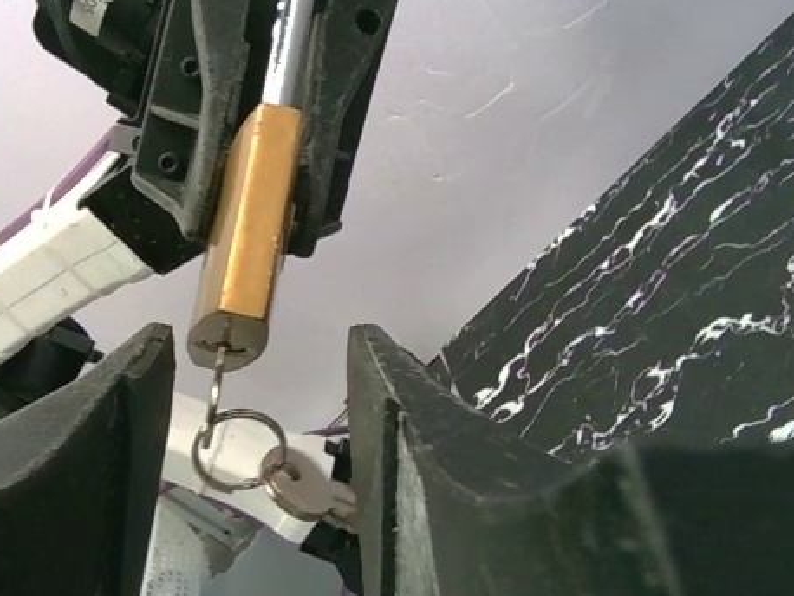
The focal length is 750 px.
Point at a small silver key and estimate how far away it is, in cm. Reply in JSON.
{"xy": [312, 498], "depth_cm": 51.7}
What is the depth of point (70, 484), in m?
0.076
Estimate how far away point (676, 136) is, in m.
0.734
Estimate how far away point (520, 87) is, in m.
0.772
